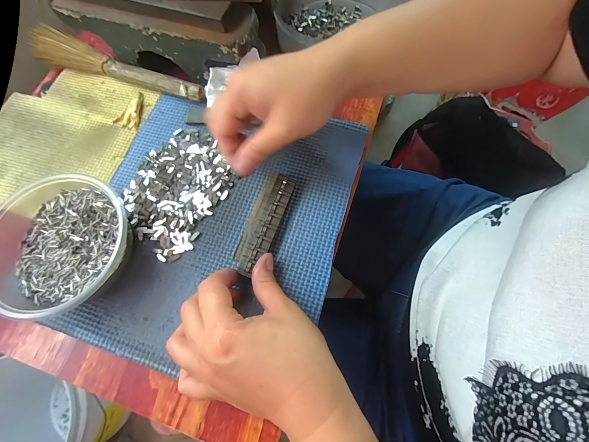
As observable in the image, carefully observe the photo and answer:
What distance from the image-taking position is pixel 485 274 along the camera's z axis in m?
0.26

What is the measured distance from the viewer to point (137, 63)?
0.33 meters

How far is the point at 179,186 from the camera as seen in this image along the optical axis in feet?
0.92

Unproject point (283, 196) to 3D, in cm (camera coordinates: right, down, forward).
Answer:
(-1.0, -2.2, 26.9)

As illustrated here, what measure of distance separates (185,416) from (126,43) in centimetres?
35.9

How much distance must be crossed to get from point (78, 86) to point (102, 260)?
23.7 centimetres

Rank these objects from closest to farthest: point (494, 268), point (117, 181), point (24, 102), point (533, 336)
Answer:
1. point (533, 336)
2. point (494, 268)
3. point (117, 181)
4. point (24, 102)

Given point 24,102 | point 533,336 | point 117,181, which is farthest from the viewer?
point 24,102

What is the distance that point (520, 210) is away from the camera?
0.28m

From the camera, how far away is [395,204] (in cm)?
39.6

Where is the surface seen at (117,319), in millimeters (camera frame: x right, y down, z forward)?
(-150, 84, 251)

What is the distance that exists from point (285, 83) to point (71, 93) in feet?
0.95

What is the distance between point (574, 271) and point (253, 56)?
1.007 ft

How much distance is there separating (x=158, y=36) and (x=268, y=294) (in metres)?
0.27

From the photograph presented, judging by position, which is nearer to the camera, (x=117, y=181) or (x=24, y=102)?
(x=117, y=181)

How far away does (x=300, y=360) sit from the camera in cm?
18.0

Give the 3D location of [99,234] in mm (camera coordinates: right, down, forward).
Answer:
(-163, 11, 247)

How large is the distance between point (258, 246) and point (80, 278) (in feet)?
0.47

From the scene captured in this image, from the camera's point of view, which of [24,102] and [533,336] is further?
[24,102]

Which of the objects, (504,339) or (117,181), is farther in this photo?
(117,181)

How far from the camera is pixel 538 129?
66.0 centimetres

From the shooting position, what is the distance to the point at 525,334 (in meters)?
0.18

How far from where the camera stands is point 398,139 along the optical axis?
0.79 m
